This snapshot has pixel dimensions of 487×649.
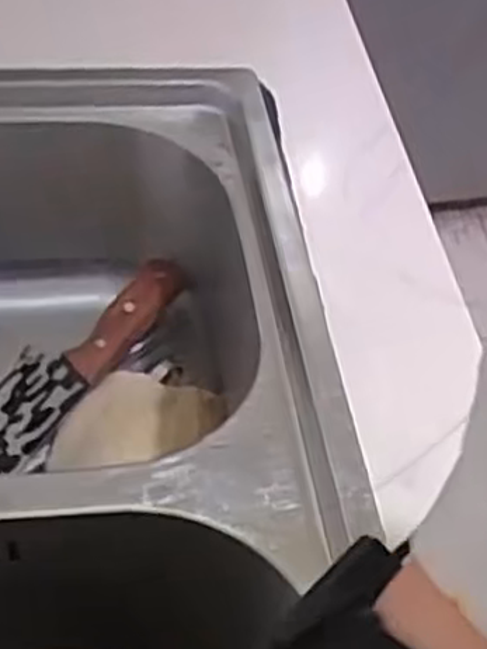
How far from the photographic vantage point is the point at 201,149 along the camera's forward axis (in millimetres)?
652

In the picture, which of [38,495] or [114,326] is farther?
[114,326]

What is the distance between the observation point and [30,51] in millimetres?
1236

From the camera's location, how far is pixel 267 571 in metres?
0.454

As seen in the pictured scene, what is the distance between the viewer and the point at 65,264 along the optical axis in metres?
0.727

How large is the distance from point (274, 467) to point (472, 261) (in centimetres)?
121.9

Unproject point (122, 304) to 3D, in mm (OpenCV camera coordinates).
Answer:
(-85, -13, 683)

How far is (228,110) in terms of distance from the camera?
669 millimetres

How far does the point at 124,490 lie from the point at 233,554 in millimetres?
62

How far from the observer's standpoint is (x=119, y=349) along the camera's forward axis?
2.189 ft

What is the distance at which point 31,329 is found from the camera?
732 millimetres

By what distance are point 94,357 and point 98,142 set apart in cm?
14.4

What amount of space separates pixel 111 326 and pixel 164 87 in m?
0.162

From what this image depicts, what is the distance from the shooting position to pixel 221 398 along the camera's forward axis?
0.674 m

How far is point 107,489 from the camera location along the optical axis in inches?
18.28

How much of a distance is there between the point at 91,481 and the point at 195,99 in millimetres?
307

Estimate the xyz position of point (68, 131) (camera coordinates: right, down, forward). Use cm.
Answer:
(-11.7, -12.6, 66.0)

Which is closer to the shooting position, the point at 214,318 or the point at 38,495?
the point at 38,495

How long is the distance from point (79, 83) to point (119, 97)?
0.028 m

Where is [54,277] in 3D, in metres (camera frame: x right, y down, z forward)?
(-0.141, -0.034, 0.723)
